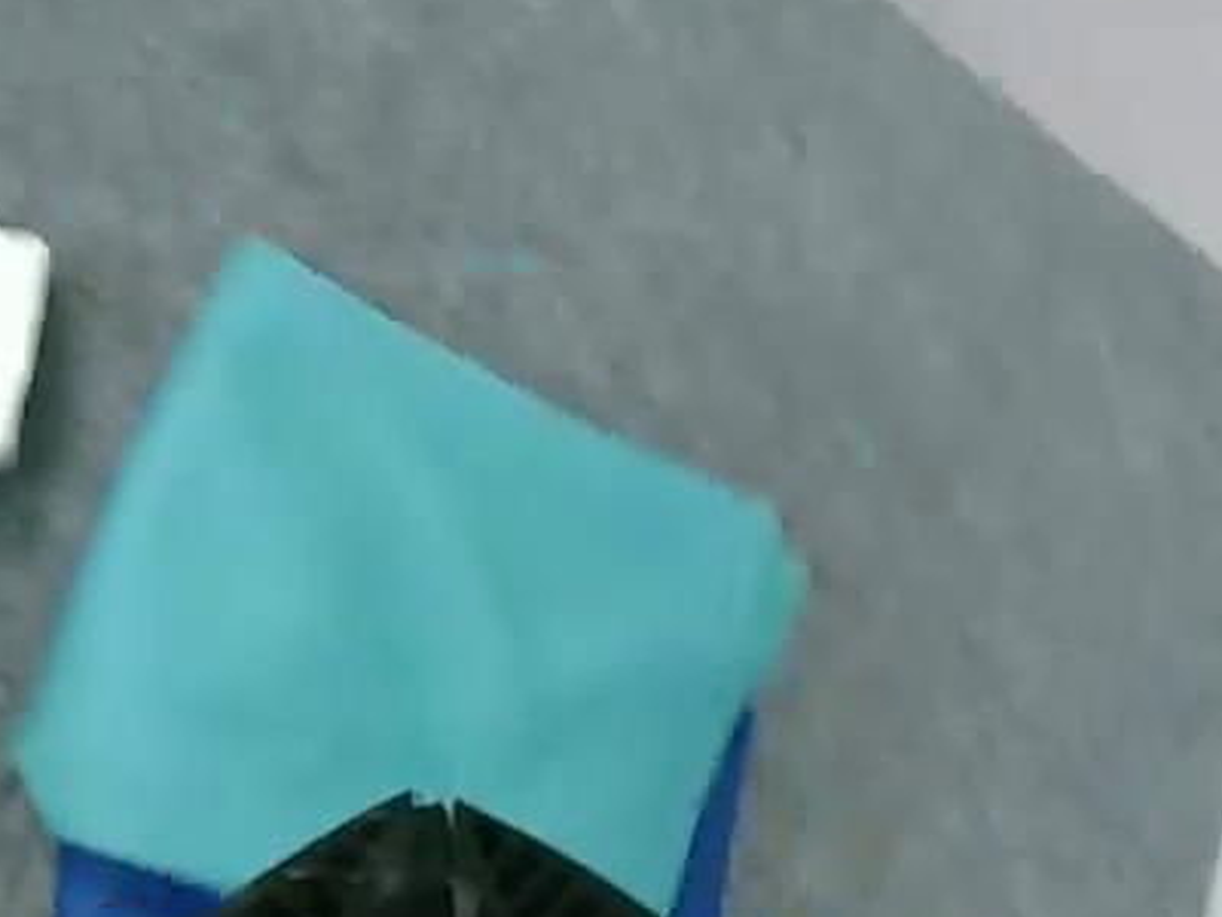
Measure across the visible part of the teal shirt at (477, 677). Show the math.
Real size ~ 15.7 cm
Endpoints: (105, 515), (708, 777)
Apparent size = sqrt((708 - 105)**2 + (777 - 515)**2) = 657 px
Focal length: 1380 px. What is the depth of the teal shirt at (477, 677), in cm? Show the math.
Depth = focal length * real size / apparent size = 1380 * 15.7 / 657 = 33.0 cm
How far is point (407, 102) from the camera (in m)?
0.37
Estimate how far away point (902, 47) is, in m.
0.45
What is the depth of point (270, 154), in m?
0.35
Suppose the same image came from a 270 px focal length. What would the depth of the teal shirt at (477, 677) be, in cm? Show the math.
Depth = focal length * real size / apparent size = 270 * 15.7 / 657 = 6.5 cm
